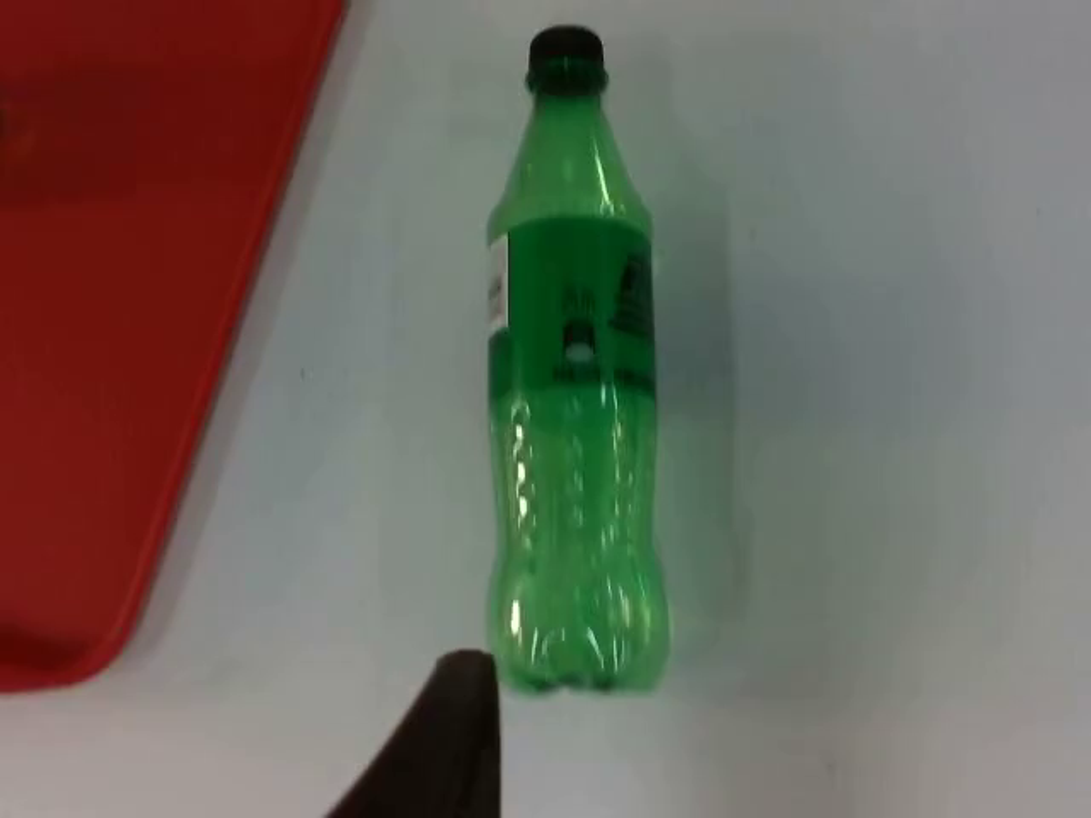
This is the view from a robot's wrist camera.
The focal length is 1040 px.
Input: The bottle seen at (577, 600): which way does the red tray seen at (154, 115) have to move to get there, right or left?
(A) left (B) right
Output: B
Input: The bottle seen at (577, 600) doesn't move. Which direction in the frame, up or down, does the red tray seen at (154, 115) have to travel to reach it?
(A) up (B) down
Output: B
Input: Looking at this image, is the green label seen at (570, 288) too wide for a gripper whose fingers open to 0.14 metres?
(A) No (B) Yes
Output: A
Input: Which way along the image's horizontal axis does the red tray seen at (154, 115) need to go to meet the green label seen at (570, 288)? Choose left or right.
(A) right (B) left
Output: A
